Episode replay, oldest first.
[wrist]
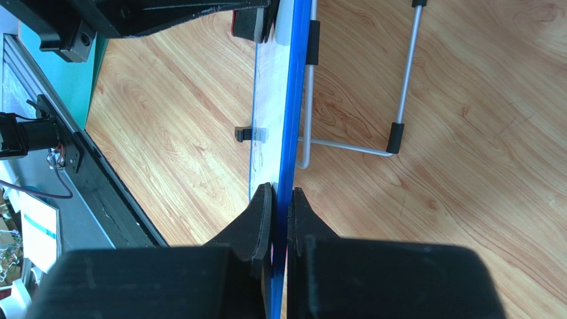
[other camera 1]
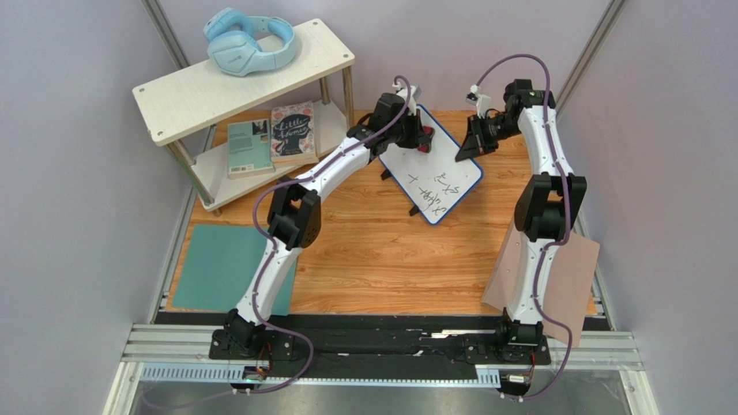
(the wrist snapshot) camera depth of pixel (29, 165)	79.4 cm
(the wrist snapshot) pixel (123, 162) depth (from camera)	52.6 cm
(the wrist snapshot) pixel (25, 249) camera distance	89.7 cm
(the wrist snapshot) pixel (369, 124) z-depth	26.9 cm
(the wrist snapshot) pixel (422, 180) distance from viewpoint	25.3 cm
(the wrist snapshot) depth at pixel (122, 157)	52.4 cm
